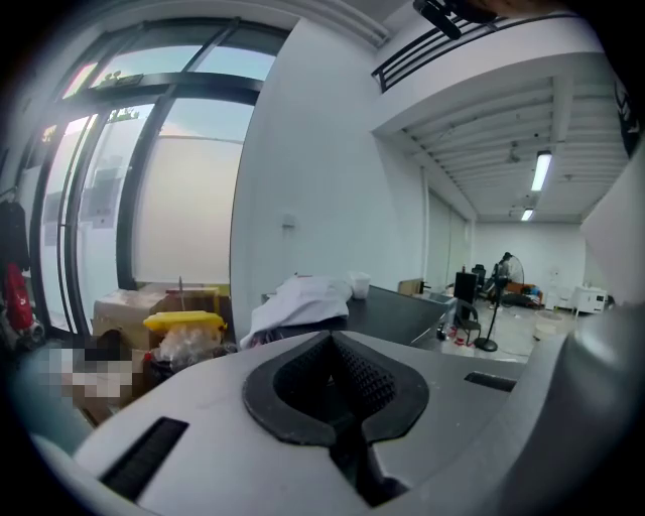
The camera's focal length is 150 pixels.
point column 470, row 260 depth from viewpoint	4233mm.
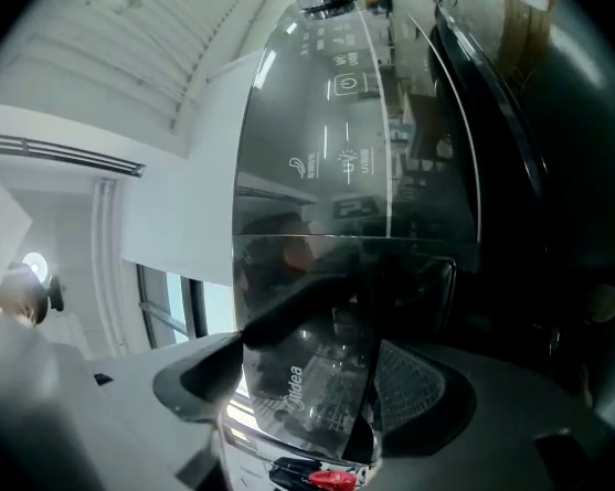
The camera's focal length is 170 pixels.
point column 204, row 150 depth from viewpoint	1343mm.
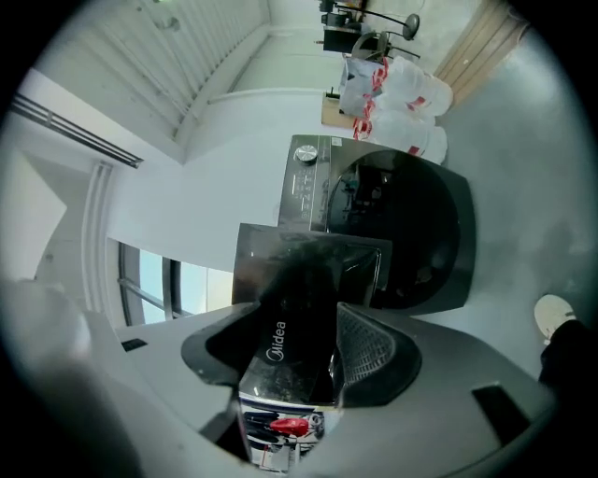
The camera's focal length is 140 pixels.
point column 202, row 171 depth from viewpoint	1389mm.
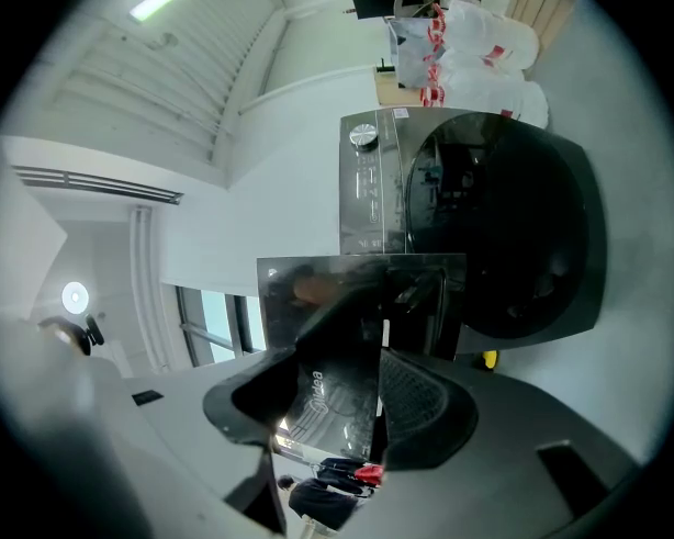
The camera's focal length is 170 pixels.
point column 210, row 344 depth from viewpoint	2409mm.
